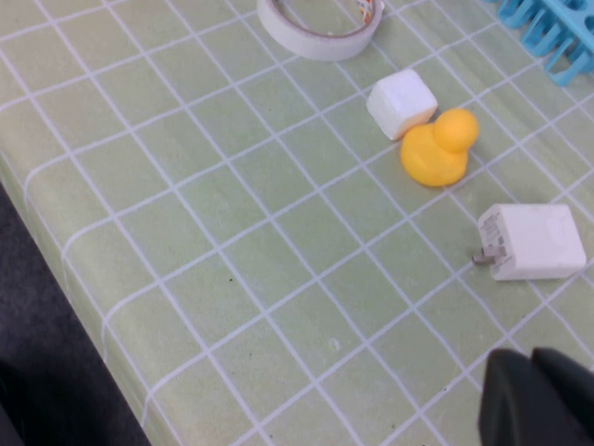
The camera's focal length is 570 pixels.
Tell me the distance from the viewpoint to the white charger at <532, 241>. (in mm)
375

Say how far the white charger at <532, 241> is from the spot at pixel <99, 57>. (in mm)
312

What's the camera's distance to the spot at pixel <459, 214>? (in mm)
408

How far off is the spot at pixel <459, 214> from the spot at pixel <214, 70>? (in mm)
201

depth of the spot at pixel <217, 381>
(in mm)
317

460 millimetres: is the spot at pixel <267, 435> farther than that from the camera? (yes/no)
no

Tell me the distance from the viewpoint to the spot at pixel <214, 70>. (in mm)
412

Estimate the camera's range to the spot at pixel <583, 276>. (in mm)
411

